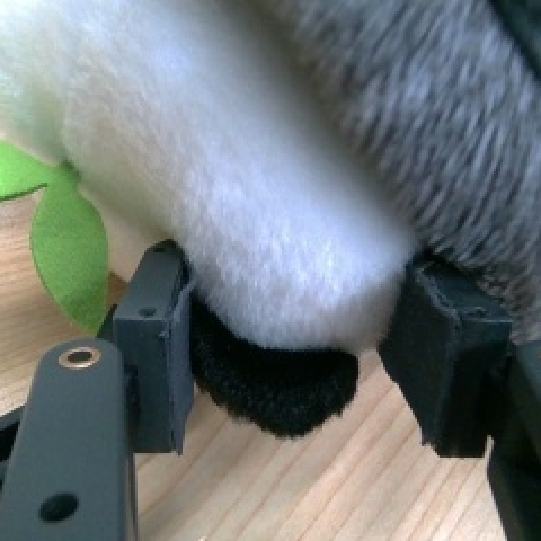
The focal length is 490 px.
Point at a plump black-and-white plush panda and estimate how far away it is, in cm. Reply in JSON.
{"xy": [321, 138], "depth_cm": 8.9}
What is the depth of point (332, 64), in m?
0.08
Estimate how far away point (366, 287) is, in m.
0.09
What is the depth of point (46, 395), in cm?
6.2
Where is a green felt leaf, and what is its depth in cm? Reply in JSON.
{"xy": [68, 233], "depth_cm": 10.5}
